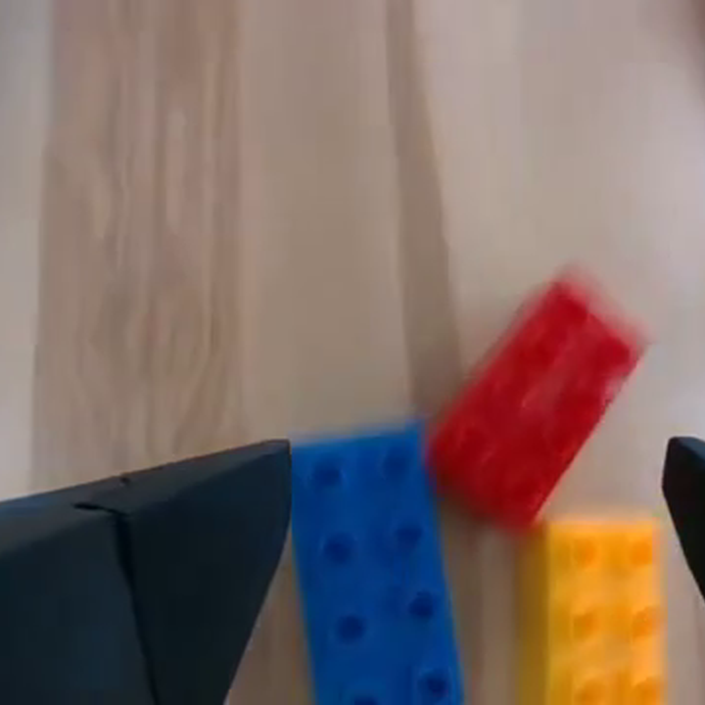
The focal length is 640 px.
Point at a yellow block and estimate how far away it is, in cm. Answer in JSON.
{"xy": [594, 608], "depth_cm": 15.0}
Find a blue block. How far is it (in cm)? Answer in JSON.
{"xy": [375, 568], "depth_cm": 13.7}
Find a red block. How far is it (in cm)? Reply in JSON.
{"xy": [535, 400], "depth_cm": 15.8}
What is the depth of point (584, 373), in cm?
16.4
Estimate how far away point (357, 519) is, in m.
0.139
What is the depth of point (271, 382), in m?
0.161
